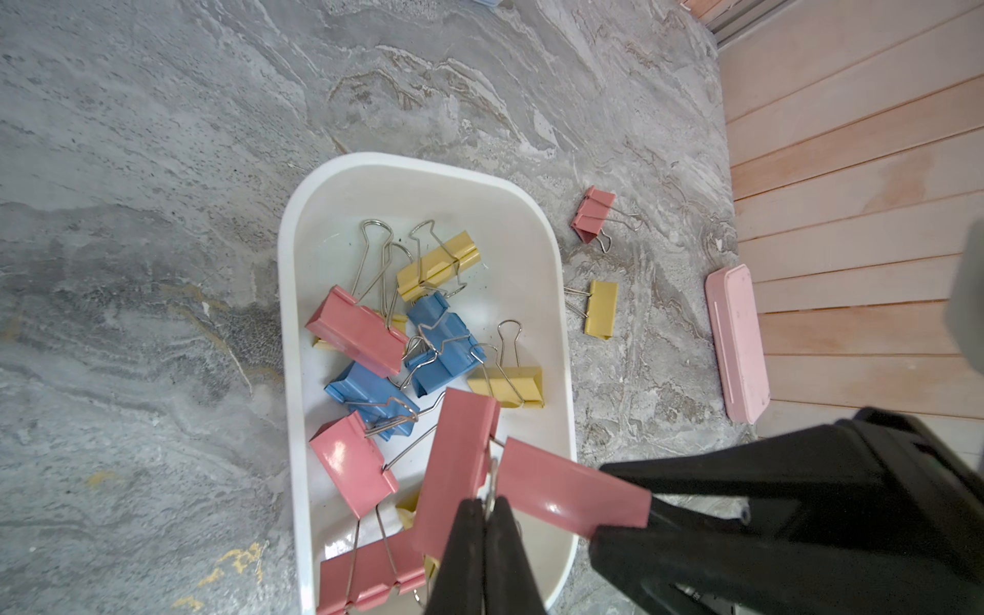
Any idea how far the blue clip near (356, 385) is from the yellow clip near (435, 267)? about 76 millimeters
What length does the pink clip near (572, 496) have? about 45 millimeters
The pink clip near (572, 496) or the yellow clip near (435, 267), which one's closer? the pink clip
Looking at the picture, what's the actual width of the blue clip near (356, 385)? about 24 millimeters
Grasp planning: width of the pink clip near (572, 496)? about 19 millimeters
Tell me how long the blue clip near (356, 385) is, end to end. about 39 millimeters
